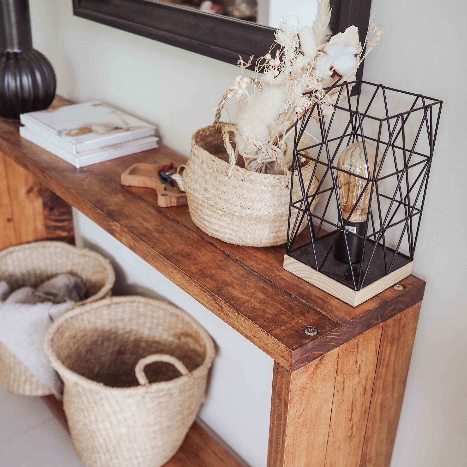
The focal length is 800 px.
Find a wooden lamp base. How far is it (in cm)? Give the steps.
Position in the image: (342, 288)
Endpoints: (284, 268), (409, 275)
Size in the image = √((409 − 284)² + (275 − 268)²) = 125 px
True size ≈ 15.2 cm
Distance from the camera = focal length × true size ÷ size in the image = 800 × 15.2 ÷ 125 = 97.3 cm
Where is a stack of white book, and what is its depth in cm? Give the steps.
Position in the image: (87, 133)
Endpoints: (19, 128), (158, 138)
Size in the image = √((158 − 19)² + (138 − 128)²) = 139 px
True size ≈ 23.4 cm
Distance from the camera = focal length × true size ÷ size in the image = 800 × 23.4 ÷ 139 = 134.7 cm
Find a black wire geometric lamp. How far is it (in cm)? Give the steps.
Position in the image: (362, 190)
Endpoints: (336, 295), (386, 87)
Size in the image = √((386 − 336)² + (295 − 87)²) = 214 px
True size ≈ 26.2 cm
Distance from the camera = focal length × true size ÷ size in the image = 800 × 26.2 ÷ 214 = 97.9 cm
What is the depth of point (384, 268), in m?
0.980
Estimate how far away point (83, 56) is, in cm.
154.0
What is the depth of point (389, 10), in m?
0.963
